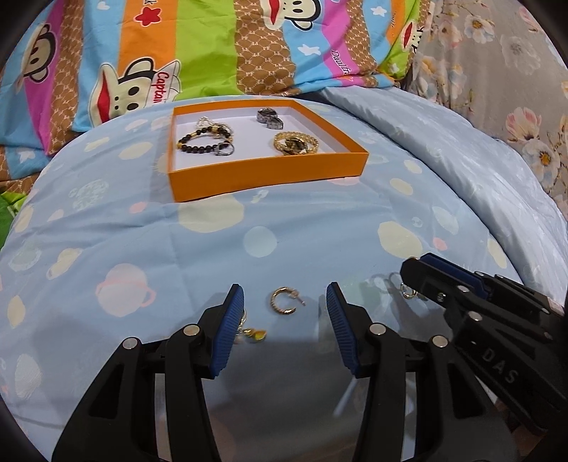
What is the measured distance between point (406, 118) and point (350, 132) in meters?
0.188

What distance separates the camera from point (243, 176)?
0.182 meters

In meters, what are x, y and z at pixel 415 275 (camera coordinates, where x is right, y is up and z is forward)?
(0.083, -0.028, 0.118)

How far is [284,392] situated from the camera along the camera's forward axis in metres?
0.095

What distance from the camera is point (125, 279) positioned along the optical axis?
121mm

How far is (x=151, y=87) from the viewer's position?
1.072 feet

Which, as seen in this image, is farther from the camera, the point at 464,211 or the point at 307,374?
the point at 464,211

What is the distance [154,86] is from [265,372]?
521mm

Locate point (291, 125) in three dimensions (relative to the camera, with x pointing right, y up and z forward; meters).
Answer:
(0.012, 0.168, 0.319)

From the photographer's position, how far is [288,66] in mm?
417

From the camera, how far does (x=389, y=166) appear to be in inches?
10.88

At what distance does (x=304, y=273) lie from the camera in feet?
0.483

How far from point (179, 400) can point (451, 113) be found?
3.824 ft

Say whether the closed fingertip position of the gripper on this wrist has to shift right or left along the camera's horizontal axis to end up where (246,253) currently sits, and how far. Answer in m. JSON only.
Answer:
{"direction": "left", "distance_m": 0.026}

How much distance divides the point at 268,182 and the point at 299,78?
1.354 ft

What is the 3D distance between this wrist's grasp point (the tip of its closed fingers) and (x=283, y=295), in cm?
0.7

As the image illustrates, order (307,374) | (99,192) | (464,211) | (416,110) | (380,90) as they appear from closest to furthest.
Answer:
(307,374) < (99,192) < (464,211) < (416,110) < (380,90)

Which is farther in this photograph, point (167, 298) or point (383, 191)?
point (383, 191)

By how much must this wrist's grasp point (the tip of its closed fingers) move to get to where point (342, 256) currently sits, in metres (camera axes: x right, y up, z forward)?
(0.045, 0.015, 0.029)

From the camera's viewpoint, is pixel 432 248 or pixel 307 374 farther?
pixel 432 248

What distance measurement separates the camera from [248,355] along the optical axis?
107mm

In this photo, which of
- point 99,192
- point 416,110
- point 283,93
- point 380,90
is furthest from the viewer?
point 380,90

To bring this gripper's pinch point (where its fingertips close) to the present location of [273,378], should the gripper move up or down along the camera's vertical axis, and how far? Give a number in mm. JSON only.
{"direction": "down", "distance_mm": 46}

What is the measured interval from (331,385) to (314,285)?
0.067m

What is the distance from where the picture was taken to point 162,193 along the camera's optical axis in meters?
0.181

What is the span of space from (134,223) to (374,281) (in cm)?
19.9

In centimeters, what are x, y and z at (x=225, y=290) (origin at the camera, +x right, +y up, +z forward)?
(-3.7, -3.8, 13.1)
